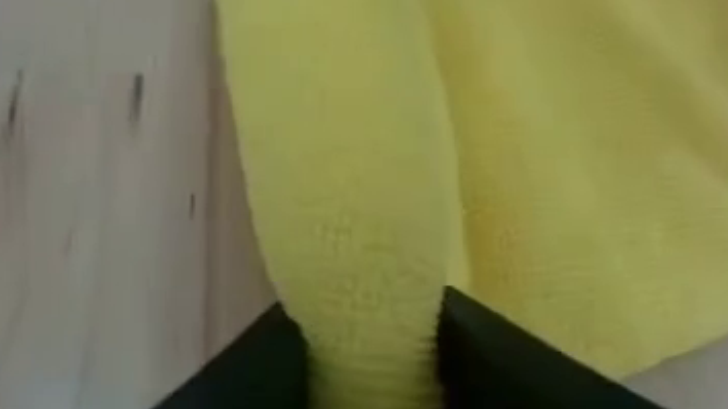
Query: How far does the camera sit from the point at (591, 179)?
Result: 0.142 m
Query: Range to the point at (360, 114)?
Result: 0.101 m
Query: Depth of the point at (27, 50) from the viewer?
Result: 0.144 m
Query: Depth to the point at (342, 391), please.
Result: 0.087 m
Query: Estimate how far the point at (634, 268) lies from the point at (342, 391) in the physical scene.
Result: 0.076 m
